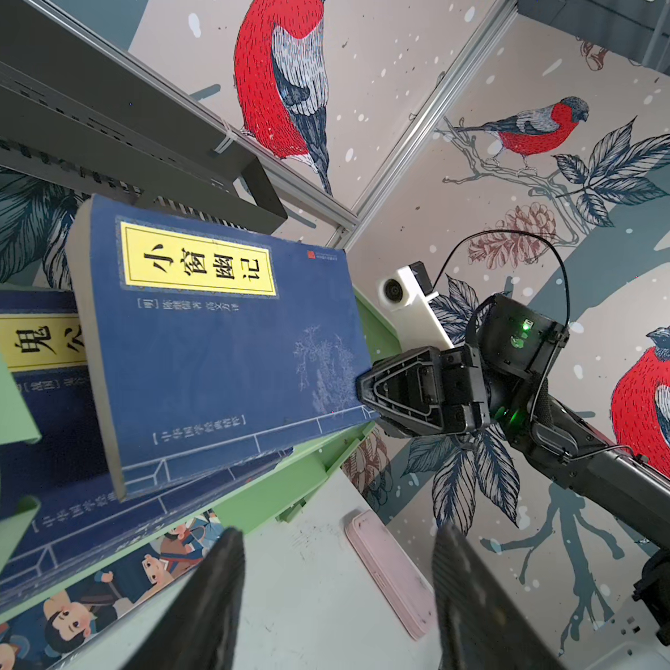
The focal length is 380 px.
**What's the actual width across the book at pixel (220, 317)? Use meters. Round it.**
0.12 m

**How far does the pink phone at pixel (393, 572) sit from the book at pixel (220, 317)? Use meters. Round it.**
0.66 m

**Does the pink phone or the book at pixel (220, 317) sit farther from the camera?**
The pink phone

